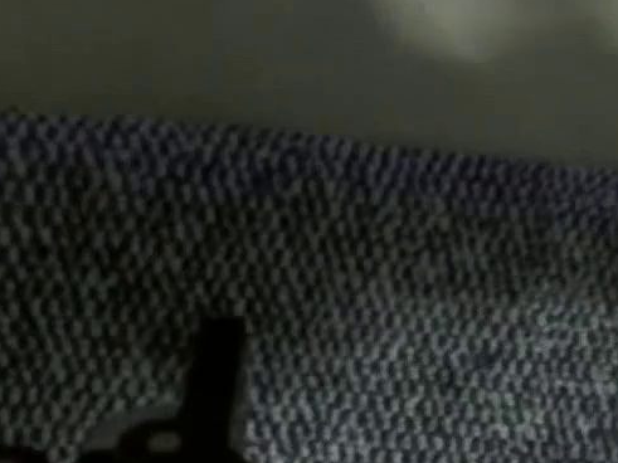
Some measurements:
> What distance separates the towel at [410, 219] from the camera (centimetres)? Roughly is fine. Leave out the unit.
18
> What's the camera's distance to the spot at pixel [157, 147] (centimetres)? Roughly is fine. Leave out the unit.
17
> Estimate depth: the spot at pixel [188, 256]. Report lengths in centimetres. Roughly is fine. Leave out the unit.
17
